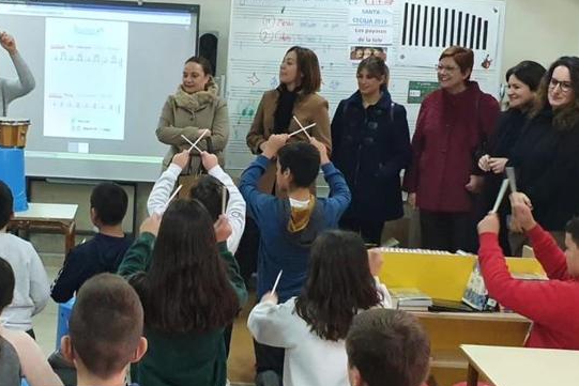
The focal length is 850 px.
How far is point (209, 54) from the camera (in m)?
5.859
